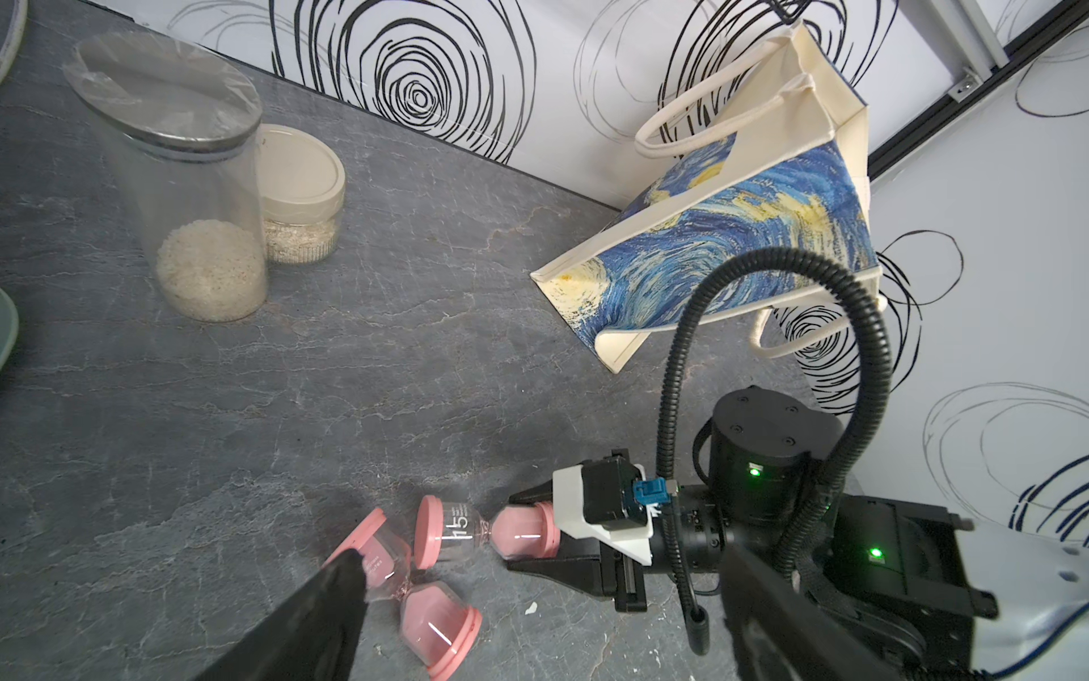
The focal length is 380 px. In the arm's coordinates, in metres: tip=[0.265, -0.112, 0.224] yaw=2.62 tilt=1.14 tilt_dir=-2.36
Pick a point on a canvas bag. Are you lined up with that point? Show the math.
Canvas bag: at (769, 183)
Spot straight below the gripper: (377, 598)
Gap right in the picture ≈ 0.200 m
Gap up in the picture ≈ 0.260 m
Picture right, in the arm's axes = (cos(yaw), sin(yaw)) = (cos(2.62), sin(2.62)) = (-0.867, 0.498)
Picture up, in the arm's axes = (-sin(yaw), cos(yaw)) = (-0.498, -0.867)
Move = gap right · picture right + gap up · picture up = 0.200 · (-0.867, 0.498) + 0.260 · (-0.498, -0.867) = (-0.303, -0.126) m
Goal = tip + move = (0.265, -0.112) + (-0.303, -0.126) = (-0.038, -0.238) m
Distance to move = √((-0.303)² + (-0.126)²) = 0.328 m
Lined up (within 0.02 m)? 0.328 ≥ 0.02, so no
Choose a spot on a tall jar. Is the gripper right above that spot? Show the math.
Tall jar: at (176, 107)
Spot straight below the gripper: (377, 598)
Gap right in the picture ≈ -0.158 m
Gap up in the picture ≈ 0.177 m
Picture right, in the arm's axes = (cos(yaw), sin(yaw)) = (cos(2.62), sin(2.62)) = (-0.867, 0.498)
Picture up, in the arm's axes = (-sin(yaw), cos(yaw)) = (-0.498, -0.867)
Move = gap right · picture right + gap up · picture up = -0.158 · (-0.867, 0.498) + 0.177 · (-0.498, -0.867) = (0.049, -0.232) m
Goal = tip + move = (0.265, -0.112) + (0.049, -0.232) = (0.314, -0.344) m
Distance to move = √(0.049² + (-0.232)²) = 0.237 m
Lined up (within 0.02 m)? 0.237 ≥ 0.02, so no
